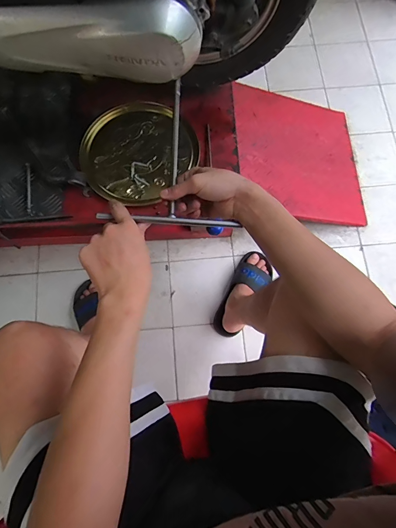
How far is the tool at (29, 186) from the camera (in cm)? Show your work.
Edges: (28, 163), (29, 215)
Real size parallel to the image plane ≈ 11.2 cm
Apparent size = √((29 - 28)² + (215 - 163)²) = 52 px
Focal length ≈ 330 px
Distance = focal length · real size / apparent size = 330 · 11.2 / 52 = 71.1 cm
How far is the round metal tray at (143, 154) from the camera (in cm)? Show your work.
Edges: (78, 154), (199, 154)
Real size parallel to the image plane ≈ 26.9 cm
Apparent size = 199 - 78 = 121 px
Distance = focal length · real size / apparent size = 330 · 26.9 / 121 = 73.4 cm
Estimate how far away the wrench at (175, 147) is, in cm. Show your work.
Edges: (177, 79), (177, 225)
Real size parallel to the image plane ≈ 22.4 cm
Apparent size = 225 - 79 = 146 px
Distance = focal length · real size / apparent size = 330 · 22.4 / 146 = 50.6 cm
